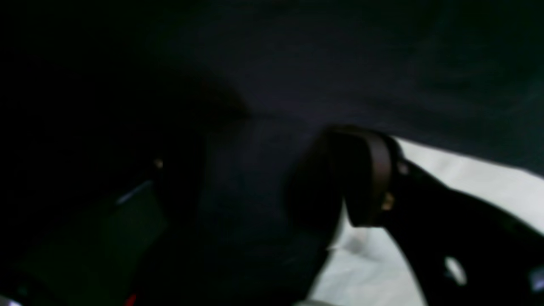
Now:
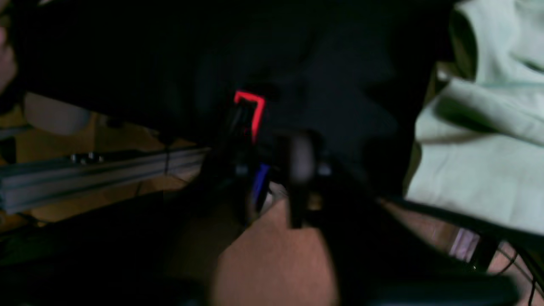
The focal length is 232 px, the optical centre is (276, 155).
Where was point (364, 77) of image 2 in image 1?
[234, 290]
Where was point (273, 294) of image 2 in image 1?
out of view
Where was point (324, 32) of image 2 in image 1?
[196, 243]
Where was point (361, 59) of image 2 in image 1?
[231, 274]
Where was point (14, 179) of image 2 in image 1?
out of view
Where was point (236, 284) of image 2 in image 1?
out of view
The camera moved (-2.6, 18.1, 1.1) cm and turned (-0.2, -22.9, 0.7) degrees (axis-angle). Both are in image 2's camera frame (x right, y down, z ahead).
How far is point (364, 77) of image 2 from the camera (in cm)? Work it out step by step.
Match in image 1: (234, 290)
Lens distortion: small
With the camera's turn undone = (234, 290) rotated by (0.2, 22.9, -0.7) degrees = (330, 290)
Parallax in y = 290 - 77 = 213 px
Pixels from centre = 290 - 155 = 135 px
Depth = (focal length * move down - pixels from centre * move ahead) / parallax = (232 * 18.1 - 135 * 1.1) / 213 = (4199.2 - 148.5) / 213 = 4050.7 / 213 = 19.0 cm
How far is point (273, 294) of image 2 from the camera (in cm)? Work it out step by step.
Match in image 1: out of view, so can't triangulate
Depth by eye: about 115.0 cm
